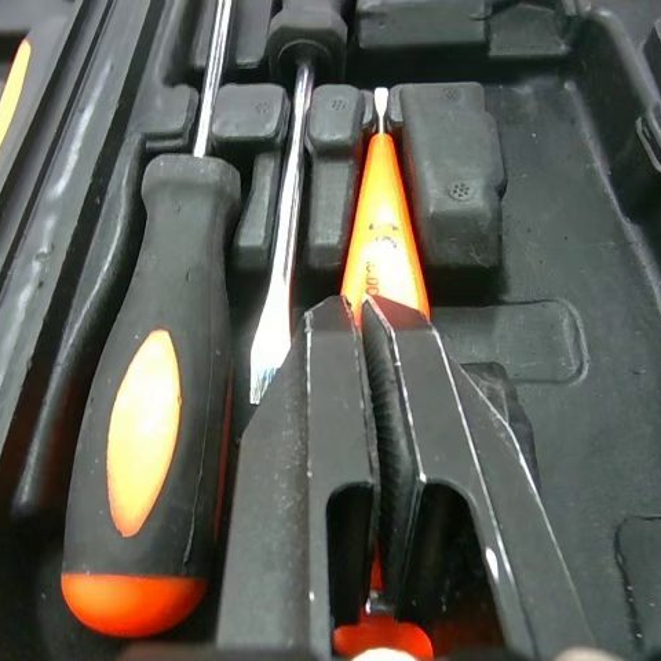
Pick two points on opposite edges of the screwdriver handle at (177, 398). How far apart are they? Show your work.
Actual span ≈ 2.2 cm
Edge pixels: (92, 387), (227, 405)
Span in pixels = √((227 − 92)² + (405 − 387)²) = 136 px
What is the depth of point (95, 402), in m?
0.087
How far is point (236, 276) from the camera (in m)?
0.114
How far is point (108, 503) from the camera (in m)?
0.077
